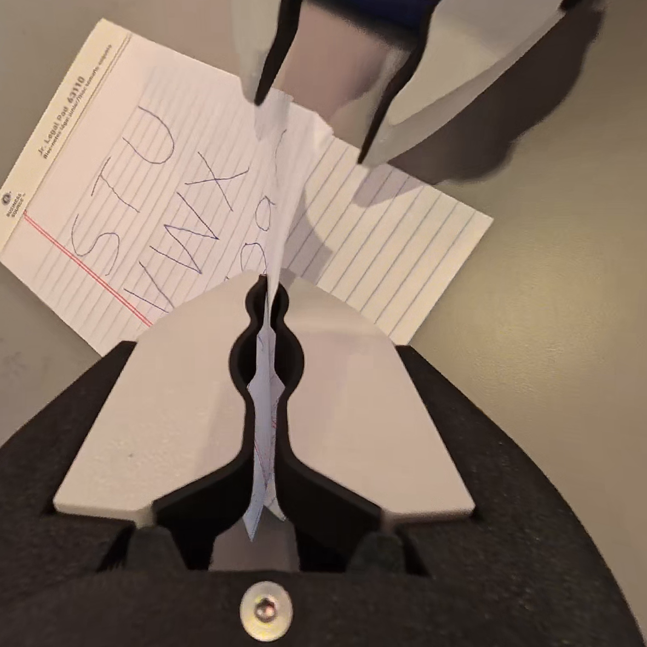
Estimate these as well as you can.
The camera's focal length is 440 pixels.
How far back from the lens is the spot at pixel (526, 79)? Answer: 16 centimetres
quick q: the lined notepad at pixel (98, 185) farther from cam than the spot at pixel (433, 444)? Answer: yes
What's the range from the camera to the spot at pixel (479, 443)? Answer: 8 centimetres
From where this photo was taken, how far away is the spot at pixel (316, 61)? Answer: 17 centimetres
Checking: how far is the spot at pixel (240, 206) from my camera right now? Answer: 17 centimetres
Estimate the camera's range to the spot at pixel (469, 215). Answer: 15 centimetres
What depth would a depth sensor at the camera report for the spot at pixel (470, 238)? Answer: 15 centimetres
